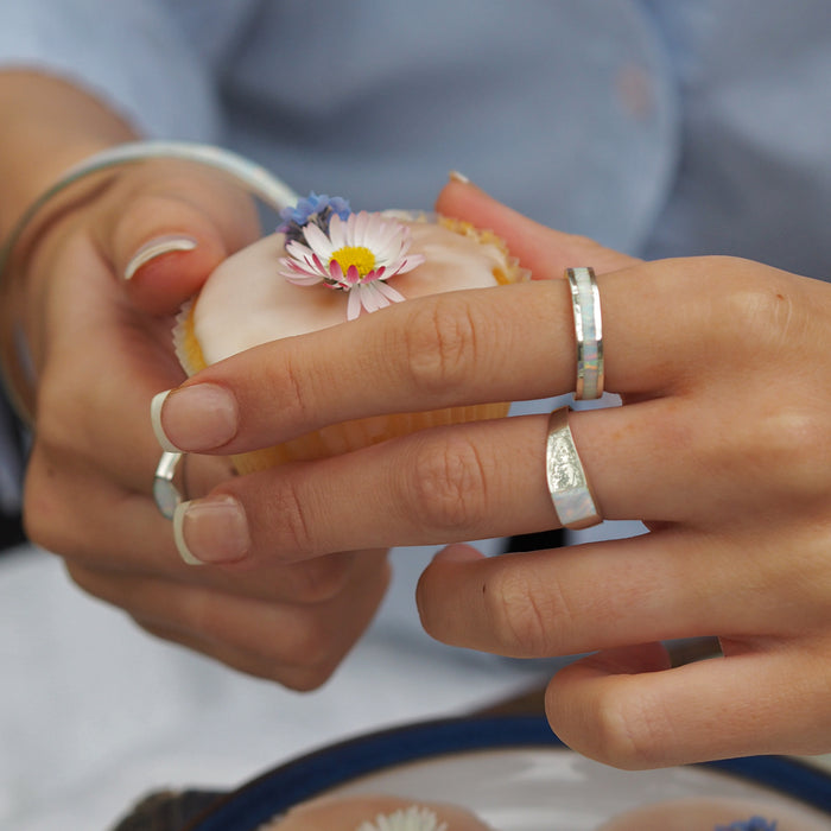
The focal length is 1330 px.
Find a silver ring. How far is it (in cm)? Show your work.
Position in the image: (587, 332)
Opposite edges: (583, 267), (591, 398)
Size in pixels = sqrt((591 - 583)^2 + (398 - 267)^2) = 131 px
Real size: about 2.0 cm
Depth = focal length * real size / size in pixels = 1330 * 2.0 / 131 = 20.3 cm
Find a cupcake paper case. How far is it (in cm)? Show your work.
Position in the image: (337, 292)
Opposite edges: (177, 353), (505, 246)
Size in pixels = sqrt((505 - 177)^2 + (353 - 246)^2) = 345 px
Real size: about 5.8 cm
Depth = focal length * real size / size in pixels = 1330 * 5.8 / 345 = 22.4 cm
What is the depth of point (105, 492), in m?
0.281
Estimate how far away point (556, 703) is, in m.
0.216
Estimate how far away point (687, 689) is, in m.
0.204
